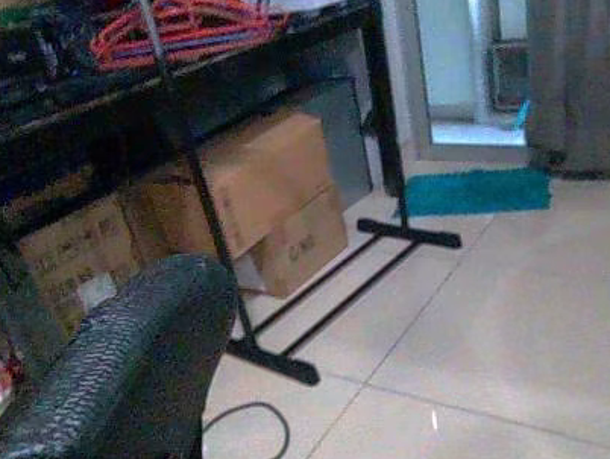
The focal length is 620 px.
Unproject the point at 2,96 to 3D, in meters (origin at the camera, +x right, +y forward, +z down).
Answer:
(-0.554, 1.237, -0.246)

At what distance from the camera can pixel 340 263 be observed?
175.6 cm

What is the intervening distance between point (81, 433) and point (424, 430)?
1.195m

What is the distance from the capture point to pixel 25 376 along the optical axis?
1169mm

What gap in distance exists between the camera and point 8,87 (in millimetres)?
1277

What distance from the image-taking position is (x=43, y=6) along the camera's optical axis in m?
1.476

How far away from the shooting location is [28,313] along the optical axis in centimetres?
112.8

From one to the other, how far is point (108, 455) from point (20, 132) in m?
1.114

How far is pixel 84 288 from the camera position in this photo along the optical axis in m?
1.508

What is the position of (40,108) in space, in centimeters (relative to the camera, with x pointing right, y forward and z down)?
(-45.7, 115.9, -21.1)

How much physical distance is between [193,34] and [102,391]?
122.1 cm

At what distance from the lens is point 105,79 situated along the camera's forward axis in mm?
1266

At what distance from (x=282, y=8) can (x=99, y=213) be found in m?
0.695

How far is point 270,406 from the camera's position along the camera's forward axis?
1.326 m

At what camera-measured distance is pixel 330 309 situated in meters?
1.589

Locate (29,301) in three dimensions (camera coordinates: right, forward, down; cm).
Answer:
(-46.5, 112.7, 12.3)

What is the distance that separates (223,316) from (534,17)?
73.74 inches

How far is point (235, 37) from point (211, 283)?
119.4 centimetres
